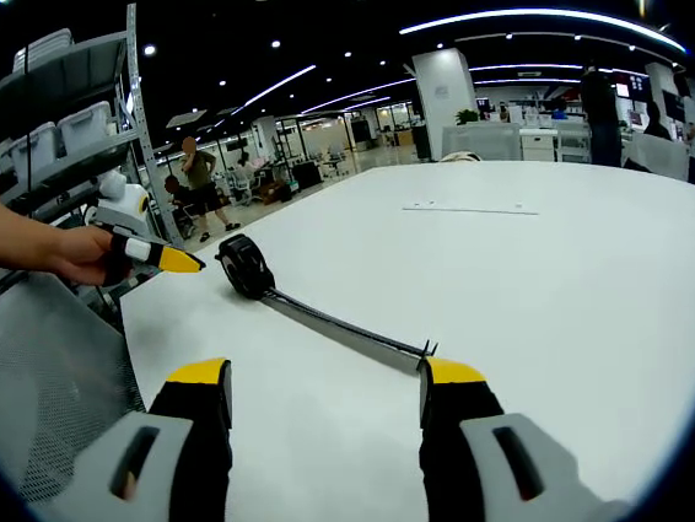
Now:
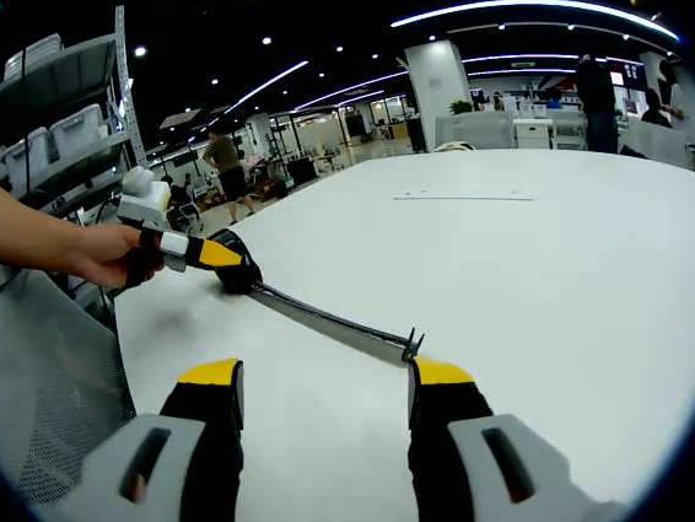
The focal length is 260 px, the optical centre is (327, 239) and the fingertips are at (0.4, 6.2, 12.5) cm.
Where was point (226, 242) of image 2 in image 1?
[242, 248]
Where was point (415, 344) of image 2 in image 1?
[429, 353]
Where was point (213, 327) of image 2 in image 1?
[222, 331]
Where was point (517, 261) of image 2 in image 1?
[522, 274]
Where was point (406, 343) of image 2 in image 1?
[420, 353]
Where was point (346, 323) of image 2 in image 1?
[363, 332]
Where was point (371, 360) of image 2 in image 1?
[385, 369]
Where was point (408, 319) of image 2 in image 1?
[420, 330]
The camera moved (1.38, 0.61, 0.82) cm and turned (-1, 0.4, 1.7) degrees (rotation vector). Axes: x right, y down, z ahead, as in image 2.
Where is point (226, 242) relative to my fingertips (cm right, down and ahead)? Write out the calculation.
Same point in image 1: (242, 248)
Lens distortion: too large to triangulate
Estimated depth: about 33.4 cm
Right of the camera: about -13.7 cm
Down from the camera: about 0.5 cm
From the fingertips = (right, down, depth) - fingertips = (-13.7, 0.5, 33.4) - (0.4, 6.2, 12.5) = (-14.1, -5.7, 20.9) cm
Between the fingers? no
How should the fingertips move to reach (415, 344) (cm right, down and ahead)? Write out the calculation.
Same point in image 1: (429, 353)
Lens distortion: too large to triangulate
Estimated depth: about 18.1 cm
Right of the camera: about 6.8 cm
Down from the camera: about 8.1 cm
From the fingertips = (right, down, depth) - fingertips = (6.8, 8.1, 18.1) - (0.4, 6.2, 12.5) = (6.4, 1.9, 5.6) cm
Between the fingers? no
